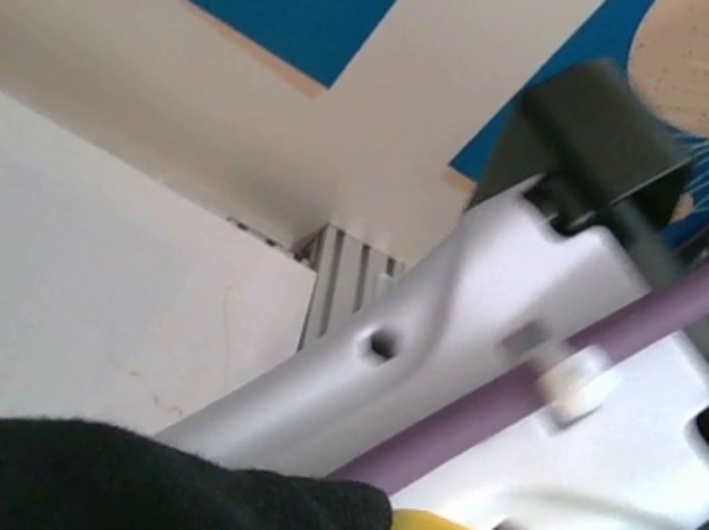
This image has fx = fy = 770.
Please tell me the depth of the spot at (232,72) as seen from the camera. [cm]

around 62.9 cm

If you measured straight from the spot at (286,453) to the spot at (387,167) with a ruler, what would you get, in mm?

around 575 mm

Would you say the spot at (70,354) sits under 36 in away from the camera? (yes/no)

yes

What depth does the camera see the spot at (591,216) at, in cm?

around 13.6 cm

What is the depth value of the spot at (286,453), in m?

around 0.119 m

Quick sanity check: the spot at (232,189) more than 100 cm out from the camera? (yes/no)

no

